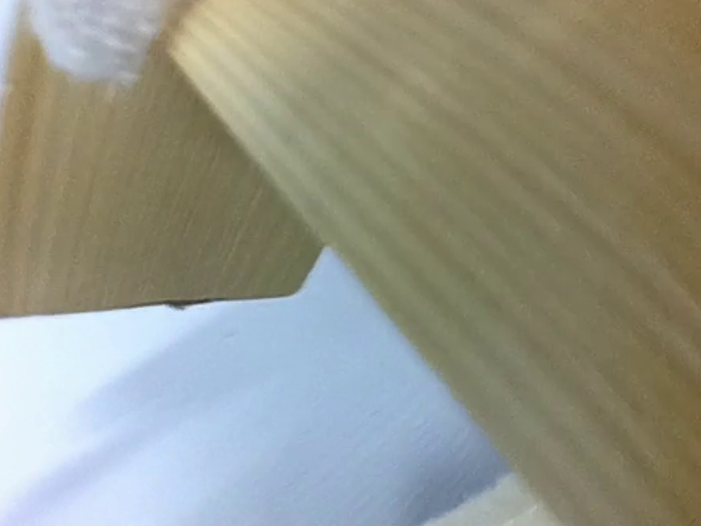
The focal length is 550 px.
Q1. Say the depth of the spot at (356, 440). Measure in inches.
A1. 6.0 in

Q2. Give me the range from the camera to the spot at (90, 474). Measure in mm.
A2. 115 mm

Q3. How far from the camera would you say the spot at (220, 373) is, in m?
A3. 0.155 m

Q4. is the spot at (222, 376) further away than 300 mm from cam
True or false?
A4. false

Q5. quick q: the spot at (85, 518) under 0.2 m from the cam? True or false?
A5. true

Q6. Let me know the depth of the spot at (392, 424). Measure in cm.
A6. 16.0 cm

